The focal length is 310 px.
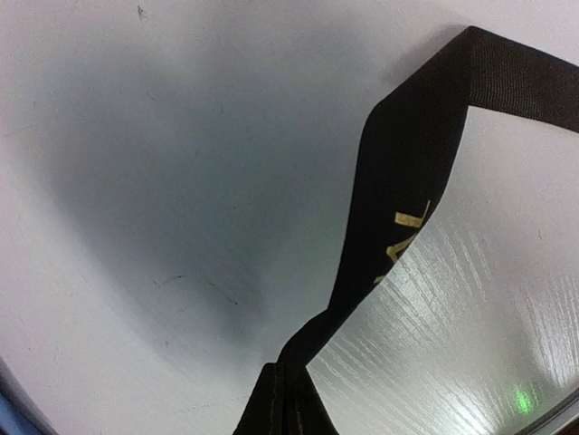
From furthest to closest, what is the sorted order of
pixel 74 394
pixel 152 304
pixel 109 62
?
1. pixel 74 394
2. pixel 152 304
3. pixel 109 62

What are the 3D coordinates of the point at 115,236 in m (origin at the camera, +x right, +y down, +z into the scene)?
(-0.063, 0.007, 0.105)

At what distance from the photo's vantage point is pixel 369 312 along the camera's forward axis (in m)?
0.102

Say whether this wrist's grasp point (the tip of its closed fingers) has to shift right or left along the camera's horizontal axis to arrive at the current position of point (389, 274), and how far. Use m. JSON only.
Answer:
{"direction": "right", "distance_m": 0.033}

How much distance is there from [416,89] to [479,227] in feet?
0.162

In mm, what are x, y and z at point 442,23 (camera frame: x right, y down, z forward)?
(49, -59, 73)

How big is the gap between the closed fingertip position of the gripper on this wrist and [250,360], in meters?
0.025

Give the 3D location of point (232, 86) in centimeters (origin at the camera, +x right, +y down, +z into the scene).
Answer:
(-1.5, -3.9, 8.7)

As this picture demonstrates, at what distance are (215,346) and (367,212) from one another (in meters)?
0.077

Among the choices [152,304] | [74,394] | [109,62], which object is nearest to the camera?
[109,62]

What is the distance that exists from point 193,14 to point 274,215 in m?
0.070

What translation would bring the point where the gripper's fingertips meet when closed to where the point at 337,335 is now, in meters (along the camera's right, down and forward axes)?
(0.018, -0.009, 0.012)

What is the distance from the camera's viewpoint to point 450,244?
3.63 inches

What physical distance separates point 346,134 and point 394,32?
0.116ft

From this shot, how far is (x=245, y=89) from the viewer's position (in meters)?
0.086

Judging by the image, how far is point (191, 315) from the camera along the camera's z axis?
0.111 meters

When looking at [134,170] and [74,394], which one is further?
[74,394]

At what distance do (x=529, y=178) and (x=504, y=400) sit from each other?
111mm

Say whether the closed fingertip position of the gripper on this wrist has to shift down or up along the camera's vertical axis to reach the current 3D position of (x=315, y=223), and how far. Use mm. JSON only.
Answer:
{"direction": "up", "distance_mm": 50}

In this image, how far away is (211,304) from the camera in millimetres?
108

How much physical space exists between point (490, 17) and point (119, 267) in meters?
0.159

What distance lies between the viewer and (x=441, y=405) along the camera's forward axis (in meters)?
0.112

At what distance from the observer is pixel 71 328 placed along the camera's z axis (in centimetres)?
12.4

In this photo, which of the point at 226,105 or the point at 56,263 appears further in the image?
the point at 56,263

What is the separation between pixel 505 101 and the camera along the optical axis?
7.7cm

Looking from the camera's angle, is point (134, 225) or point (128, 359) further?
point (128, 359)

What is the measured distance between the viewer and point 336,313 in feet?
0.339
